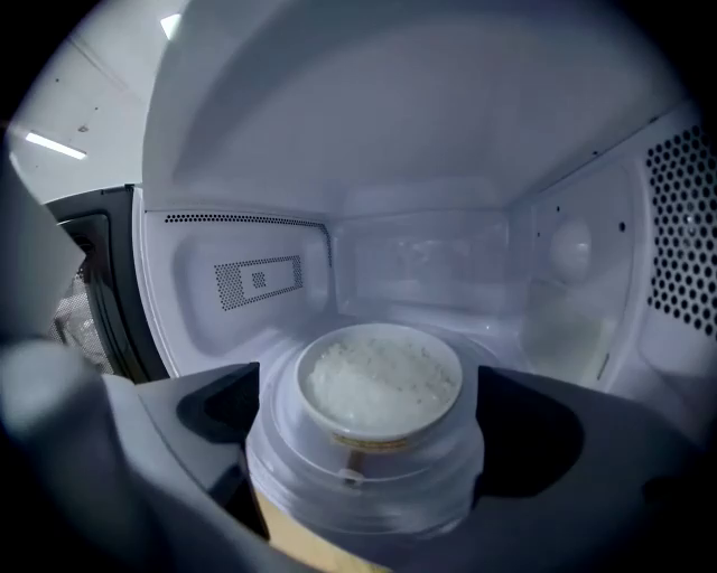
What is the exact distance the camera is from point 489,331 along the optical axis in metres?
0.213

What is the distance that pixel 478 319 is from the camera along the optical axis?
0.751 ft

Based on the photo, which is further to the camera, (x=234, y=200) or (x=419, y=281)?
(x=419, y=281)

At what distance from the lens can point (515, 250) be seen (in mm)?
184

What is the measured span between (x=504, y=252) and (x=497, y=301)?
7.3 cm

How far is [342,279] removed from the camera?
33.3 cm

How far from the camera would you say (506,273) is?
199 millimetres

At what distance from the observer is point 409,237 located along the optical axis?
261mm

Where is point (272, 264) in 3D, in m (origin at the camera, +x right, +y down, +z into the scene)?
(-0.131, -0.032, 0.233)

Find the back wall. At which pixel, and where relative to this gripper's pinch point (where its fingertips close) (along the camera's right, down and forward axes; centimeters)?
(426, 259), offset (11.1, -9.6, 15.1)

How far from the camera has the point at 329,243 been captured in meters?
0.319

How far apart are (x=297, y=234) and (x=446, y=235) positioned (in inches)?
9.16

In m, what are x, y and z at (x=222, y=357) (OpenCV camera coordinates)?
(-0.153, 0.079, 0.147)

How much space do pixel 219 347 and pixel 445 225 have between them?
33.4 centimetres

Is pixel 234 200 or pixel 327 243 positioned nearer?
pixel 234 200

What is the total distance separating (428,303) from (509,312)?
0.418 feet

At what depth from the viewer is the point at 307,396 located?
85 millimetres

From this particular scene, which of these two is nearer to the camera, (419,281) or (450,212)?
(450,212)
